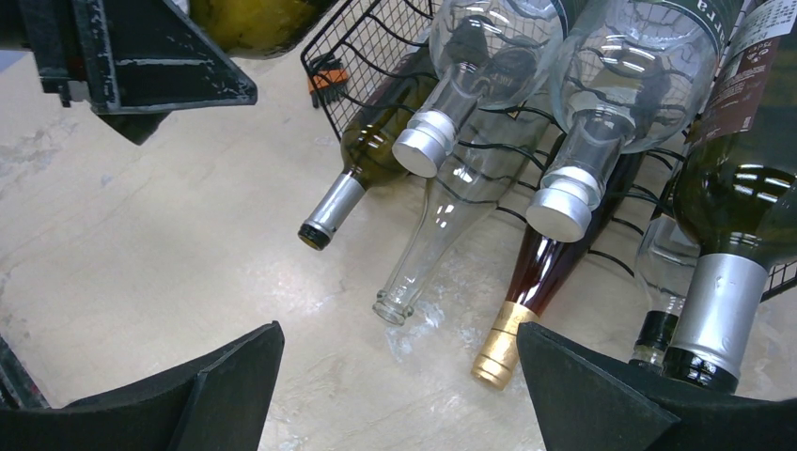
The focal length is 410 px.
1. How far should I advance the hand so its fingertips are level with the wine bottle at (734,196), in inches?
That'd be 3.2 inches.
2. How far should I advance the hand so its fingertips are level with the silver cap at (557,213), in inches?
That'd be 3.1 inches.
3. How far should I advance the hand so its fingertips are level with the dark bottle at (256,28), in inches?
That'd be 6.6 inches.
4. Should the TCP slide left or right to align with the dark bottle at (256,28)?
Going by the photo, left.
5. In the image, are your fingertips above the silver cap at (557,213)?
No.
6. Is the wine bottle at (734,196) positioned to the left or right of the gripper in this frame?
I'd say right.
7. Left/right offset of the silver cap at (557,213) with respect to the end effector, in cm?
For the silver cap at (557,213): 8.3 centimeters right.
